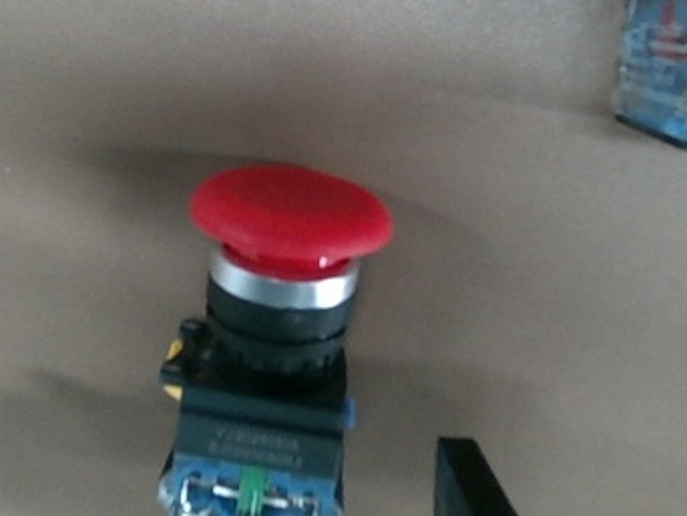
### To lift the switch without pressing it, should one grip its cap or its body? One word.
Body

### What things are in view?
A red mushroom-shaped push button on a black and blue switch body, part of a blue object at the top right, and a black piece at the bottom edge are on a plain greyish-brown surface.

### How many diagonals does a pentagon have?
A pentagon has five diagonals.

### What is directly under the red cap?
A silver ring is directly under the red cap, on top of the black body.

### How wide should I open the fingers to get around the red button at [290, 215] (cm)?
Around 3.7 cm.

